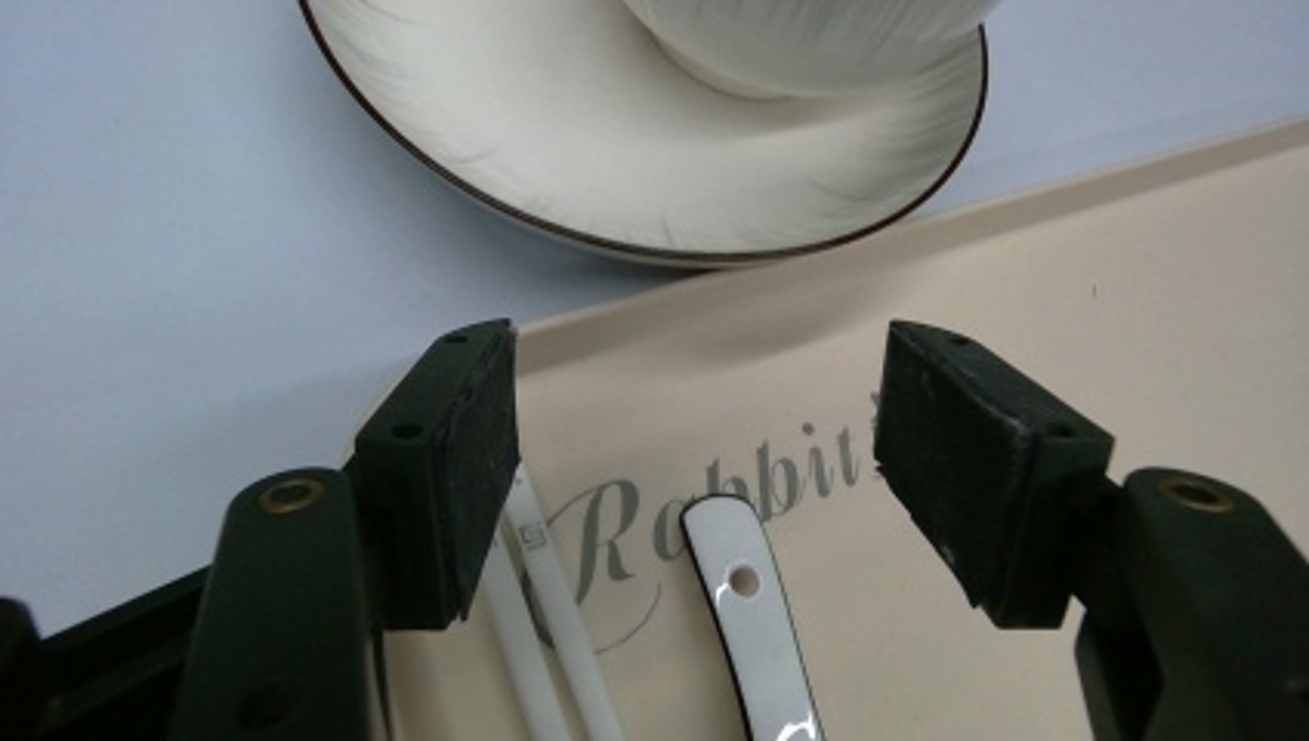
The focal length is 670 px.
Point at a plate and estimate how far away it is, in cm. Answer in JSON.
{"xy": [618, 171], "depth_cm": 17.5}
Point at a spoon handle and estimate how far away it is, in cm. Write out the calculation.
Position in the image: (757, 615)
Opposite edges: (722, 631), (789, 610)
Apparent span = √((789 - 722)² + (631 - 610)²) = 70 px
Real span ≈ 1.6 cm
Distance = focal length · real span / apparent span = 670 · 1.6 / 70 = 15.3 cm
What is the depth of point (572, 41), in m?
0.189
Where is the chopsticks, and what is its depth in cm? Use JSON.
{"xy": [566, 625], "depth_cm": 13.5}
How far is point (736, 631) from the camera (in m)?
0.142
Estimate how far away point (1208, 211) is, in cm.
22.6
